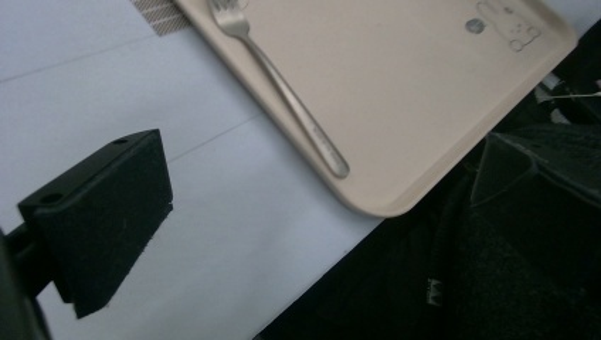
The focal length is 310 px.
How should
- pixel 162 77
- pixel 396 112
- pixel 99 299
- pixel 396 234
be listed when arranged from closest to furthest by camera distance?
pixel 99 299, pixel 162 77, pixel 396 112, pixel 396 234

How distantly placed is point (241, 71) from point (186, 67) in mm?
39

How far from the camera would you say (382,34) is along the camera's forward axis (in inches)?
10.88

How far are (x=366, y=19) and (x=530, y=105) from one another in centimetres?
19.1

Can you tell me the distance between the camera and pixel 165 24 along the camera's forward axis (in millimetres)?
224

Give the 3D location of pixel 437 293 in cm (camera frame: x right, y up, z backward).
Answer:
(10.9, -9.8, -24.3)

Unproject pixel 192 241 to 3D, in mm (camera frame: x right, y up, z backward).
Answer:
(-59, -38, -165)

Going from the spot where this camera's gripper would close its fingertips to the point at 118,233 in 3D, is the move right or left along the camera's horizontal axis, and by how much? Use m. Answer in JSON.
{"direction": "left", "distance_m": 0.046}

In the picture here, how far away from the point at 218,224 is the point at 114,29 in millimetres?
157

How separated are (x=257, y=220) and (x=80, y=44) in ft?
0.535

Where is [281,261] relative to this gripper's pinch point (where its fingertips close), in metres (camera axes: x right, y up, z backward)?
(-0.016, -0.056, -0.066)

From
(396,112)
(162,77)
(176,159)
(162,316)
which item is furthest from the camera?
(396,112)

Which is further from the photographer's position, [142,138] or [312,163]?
[312,163]

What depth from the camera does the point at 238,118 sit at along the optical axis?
206 mm

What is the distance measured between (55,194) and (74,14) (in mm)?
214

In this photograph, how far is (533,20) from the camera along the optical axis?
359 mm

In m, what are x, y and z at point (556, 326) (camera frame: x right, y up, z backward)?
(0.163, -0.100, -0.195)

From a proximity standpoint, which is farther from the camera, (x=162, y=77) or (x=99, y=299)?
(x=162, y=77)

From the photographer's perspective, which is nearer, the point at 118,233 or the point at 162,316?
the point at 118,233

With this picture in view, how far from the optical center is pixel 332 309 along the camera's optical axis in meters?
0.222

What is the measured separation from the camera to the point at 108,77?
0.194 metres

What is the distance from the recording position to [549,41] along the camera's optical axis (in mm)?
348

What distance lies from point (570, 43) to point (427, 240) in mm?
292

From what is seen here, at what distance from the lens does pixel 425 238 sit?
0.270 metres

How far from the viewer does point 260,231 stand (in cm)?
17.8

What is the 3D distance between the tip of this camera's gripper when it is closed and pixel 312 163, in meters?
0.092

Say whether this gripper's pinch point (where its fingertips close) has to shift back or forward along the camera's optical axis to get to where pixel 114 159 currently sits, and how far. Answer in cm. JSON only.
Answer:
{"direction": "back", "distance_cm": 3.9}
